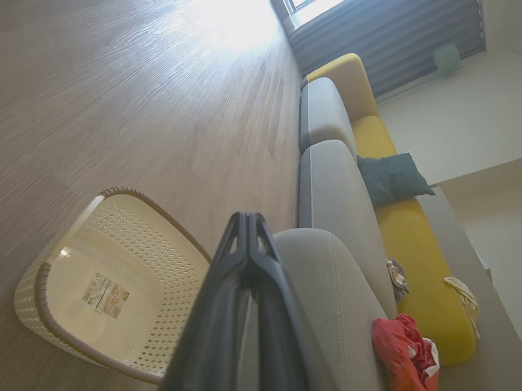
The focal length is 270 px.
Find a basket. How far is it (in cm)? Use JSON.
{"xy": [110, 285], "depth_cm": 49.0}
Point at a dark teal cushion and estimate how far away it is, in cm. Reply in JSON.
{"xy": [395, 181], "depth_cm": 182.6}
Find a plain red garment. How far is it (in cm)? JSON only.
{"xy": [402, 348], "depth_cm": 55.3}
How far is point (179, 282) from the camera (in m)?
0.563
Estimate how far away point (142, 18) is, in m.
0.835
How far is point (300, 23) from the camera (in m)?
3.123
